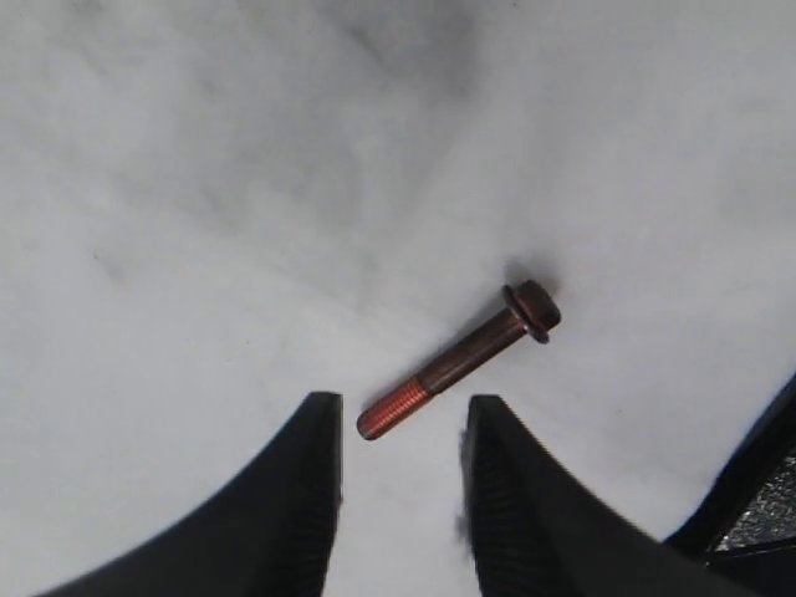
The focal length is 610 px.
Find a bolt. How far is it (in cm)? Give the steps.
Location: (463, 360)
Edge pixels: (380, 396), (552, 299)
Span in the image = sqrt((552 - 380)^2 + (396 - 299)^2) = 197 px
True span ≈ 6.3 cm
Depth = focal length * true span / span in the image = 610 * 6.3 / 197 = 19.5 cm
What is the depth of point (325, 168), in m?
0.172
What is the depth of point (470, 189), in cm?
17.4
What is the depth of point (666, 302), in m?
0.185
